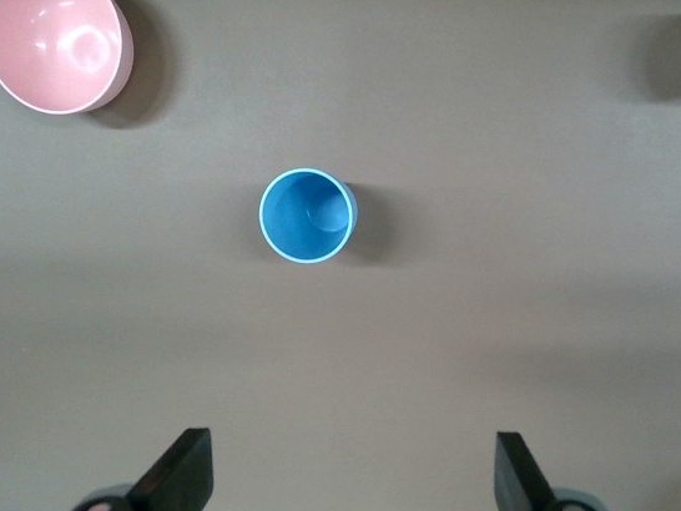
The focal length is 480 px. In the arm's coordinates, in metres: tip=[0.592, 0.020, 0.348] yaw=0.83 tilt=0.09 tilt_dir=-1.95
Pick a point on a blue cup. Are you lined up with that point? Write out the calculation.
Blue cup: at (307, 208)
Going straight down, the gripper lands at: (404, 275)
Offset right in the picture ≈ -0.099 m
Offset up in the picture ≈ 0.070 m
Picture right, in the arm's axes = (cos(yaw), sin(yaw)) = (cos(0.83), sin(0.83)) = (0.675, 0.738)
Picture up, in the arm's axes = (-sin(yaw), cos(yaw)) = (-0.738, 0.675)
Move = offset right × picture right + offset up × picture up = -0.099 × (0.675, 0.738) + 0.070 × (-0.738, 0.675) = (-0.118, -0.026) m
Goal = tip + move = (0.592, 0.020) + (-0.118, -0.026) = (0.474, -0.006) m
Length of the move = √((-0.118)² + (-0.026)²) = 0.121 m
Lined up (within 0.02 m)? 0.121 ≥ 0.02, so no
